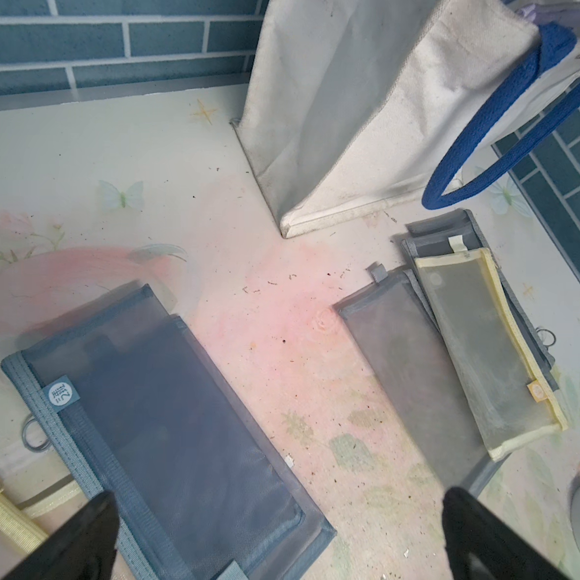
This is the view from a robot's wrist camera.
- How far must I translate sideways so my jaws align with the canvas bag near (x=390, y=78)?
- 7.7 cm to the right
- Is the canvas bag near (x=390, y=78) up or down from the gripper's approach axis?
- up
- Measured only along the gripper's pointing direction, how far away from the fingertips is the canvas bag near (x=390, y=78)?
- ~20.9 cm
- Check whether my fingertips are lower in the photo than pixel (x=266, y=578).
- no
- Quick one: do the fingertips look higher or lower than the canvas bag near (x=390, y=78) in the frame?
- lower
